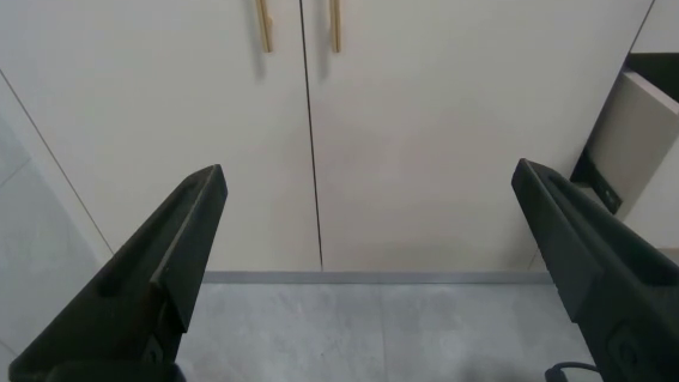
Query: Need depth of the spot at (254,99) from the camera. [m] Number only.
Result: 0.490
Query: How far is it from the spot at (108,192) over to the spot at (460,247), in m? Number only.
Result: 0.582
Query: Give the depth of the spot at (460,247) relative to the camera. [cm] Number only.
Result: 67.7
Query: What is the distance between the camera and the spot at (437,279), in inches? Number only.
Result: 32.0
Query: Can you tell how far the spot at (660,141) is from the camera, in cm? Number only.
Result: 42.2
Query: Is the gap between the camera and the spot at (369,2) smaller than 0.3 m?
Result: no
